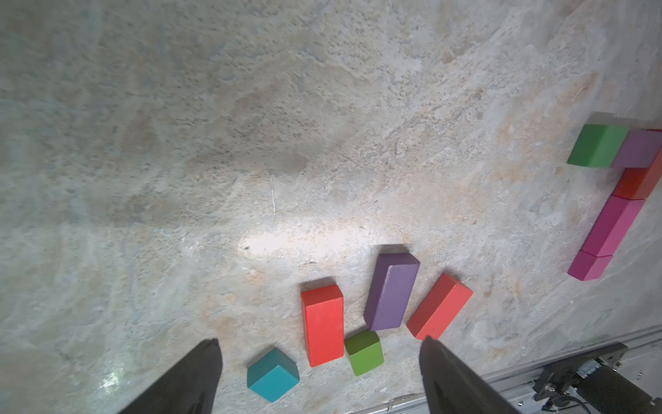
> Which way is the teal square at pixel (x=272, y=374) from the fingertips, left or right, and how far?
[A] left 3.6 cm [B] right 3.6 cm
[A] left 3.6 cm
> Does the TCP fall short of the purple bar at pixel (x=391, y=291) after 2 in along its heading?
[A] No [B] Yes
[B] Yes
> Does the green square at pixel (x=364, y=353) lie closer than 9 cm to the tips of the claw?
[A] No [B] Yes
[A] No
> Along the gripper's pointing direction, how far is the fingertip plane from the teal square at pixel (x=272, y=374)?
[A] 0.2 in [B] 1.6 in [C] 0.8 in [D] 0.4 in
[B] 1.6 in
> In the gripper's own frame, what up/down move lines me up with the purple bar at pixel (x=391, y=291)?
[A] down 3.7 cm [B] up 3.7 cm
[A] down 3.7 cm
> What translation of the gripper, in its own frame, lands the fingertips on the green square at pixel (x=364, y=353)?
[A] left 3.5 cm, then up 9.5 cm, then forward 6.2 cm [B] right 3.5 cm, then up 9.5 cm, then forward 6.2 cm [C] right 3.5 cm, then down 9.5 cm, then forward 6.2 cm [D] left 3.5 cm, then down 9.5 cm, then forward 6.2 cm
[C] right 3.5 cm, then down 9.5 cm, then forward 6.2 cm
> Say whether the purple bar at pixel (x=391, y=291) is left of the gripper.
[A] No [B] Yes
[A] No
